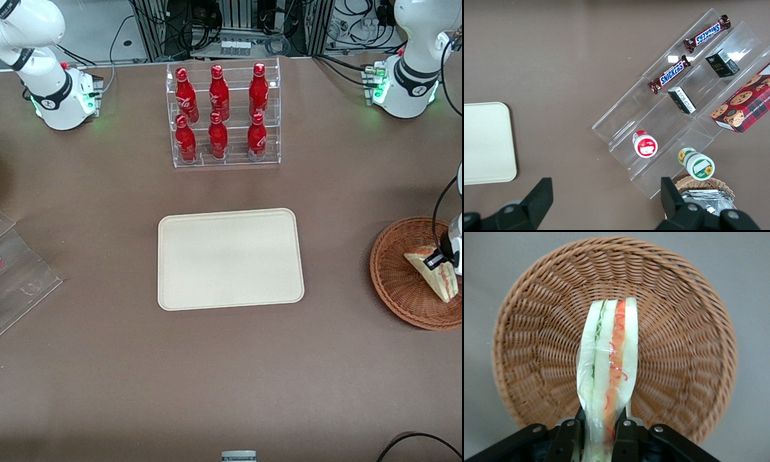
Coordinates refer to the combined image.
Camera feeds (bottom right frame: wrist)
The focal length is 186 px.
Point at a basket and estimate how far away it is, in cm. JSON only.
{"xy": [693, 347], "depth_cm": 24.5}
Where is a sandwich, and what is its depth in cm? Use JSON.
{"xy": [607, 371], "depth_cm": 14.5}
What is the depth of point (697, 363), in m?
0.244
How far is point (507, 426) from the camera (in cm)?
31.3
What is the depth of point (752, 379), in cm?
26.8
